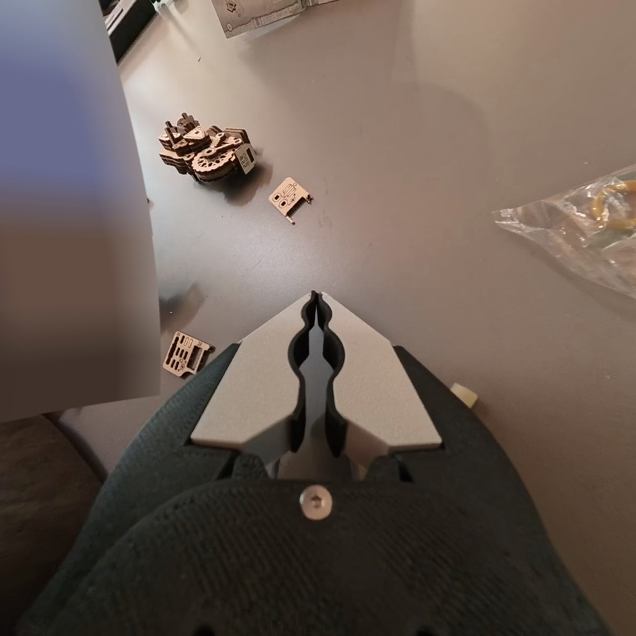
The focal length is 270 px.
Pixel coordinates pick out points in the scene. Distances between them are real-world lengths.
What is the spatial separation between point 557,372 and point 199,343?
0.636 ft

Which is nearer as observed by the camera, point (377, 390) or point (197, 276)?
point (377, 390)

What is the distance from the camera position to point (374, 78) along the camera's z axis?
0.18 metres

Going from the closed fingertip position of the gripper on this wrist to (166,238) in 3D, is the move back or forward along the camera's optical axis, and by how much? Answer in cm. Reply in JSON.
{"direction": "forward", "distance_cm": 8.5}

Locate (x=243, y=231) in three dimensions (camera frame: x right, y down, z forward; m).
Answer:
(-0.056, -0.065, 0.199)

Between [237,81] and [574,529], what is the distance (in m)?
0.38

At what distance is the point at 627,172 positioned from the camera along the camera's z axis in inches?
4.39

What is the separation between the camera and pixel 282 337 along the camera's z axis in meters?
0.10

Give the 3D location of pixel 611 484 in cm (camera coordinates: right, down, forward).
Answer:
(10.2, 5.8, 9.3)

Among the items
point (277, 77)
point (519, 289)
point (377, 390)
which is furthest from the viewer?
point (277, 77)

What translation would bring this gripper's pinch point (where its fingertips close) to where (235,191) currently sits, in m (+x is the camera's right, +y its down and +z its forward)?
(-0.066, -0.087, 0.061)

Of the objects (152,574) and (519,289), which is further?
(519,289)

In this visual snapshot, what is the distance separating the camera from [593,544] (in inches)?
3.57

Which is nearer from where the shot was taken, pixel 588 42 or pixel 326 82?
pixel 588 42

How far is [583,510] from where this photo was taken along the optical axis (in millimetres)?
94

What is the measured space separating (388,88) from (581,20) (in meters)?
0.10

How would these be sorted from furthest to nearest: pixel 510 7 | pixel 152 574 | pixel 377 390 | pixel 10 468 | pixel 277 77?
pixel 277 77, pixel 10 468, pixel 510 7, pixel 377 390, pixel 152 574

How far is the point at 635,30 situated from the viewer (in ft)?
0.41

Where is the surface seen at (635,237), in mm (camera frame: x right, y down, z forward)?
(126, -32, 106)

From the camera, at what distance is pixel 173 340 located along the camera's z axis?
7.74 inches

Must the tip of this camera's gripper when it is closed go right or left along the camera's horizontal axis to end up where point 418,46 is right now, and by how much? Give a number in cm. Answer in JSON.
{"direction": "right", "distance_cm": 6.6}

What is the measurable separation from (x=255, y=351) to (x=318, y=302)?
0.04 metres

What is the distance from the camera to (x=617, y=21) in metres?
0.13

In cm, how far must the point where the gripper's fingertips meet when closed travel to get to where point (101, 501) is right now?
12.0

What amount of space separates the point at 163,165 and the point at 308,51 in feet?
0.56

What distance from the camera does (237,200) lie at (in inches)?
8.30

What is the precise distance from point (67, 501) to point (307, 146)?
302mm
